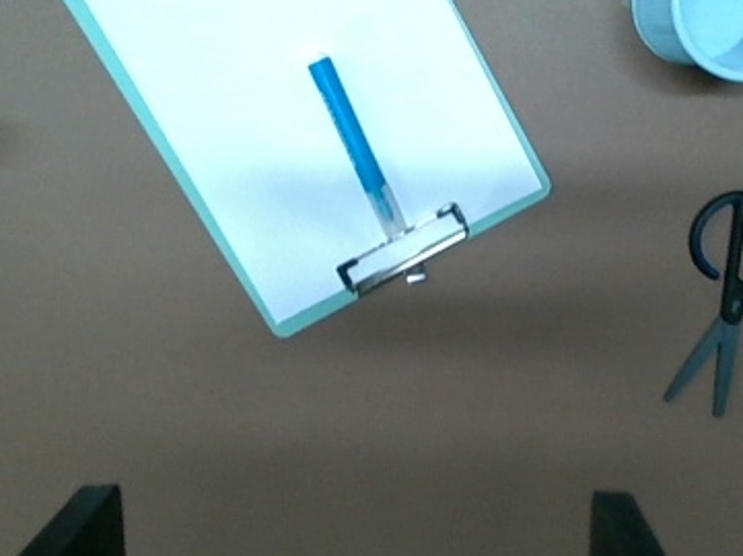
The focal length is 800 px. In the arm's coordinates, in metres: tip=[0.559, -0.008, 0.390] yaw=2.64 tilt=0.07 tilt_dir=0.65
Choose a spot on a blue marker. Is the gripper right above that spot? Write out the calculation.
Blue marker: at (381, 198)
Going straight down, the gripper lands at: (411, 205)
Gap right in the image: about -0.020 m
Gap up in the image: about 0.006 m
Image right, in the arm's axes = (cos(yaw), sin(yaw)) = (cos(2.64), sin(2.64)) = (-0.877, 0.481)
Image up, in the arm's axes = (-sin(yaw), cos(yaw)) = (-0.481, -0.877)
Move = gap right * image right + gap up * image up = -0.020 * (-0.877, 0.481) + 0.006 * (-0.481, -0.877) = (0.015, -0.015) m
New position = tip + move = (0.559, -0.008) + (0.015, -0.015) = (0.574, -0.023) m
Length of the move = sqrt(0.015^2 + (-0.015)^2) = 0.021 m
Lined up (within 0.02 m)? 0.021 >= 0.02, so no
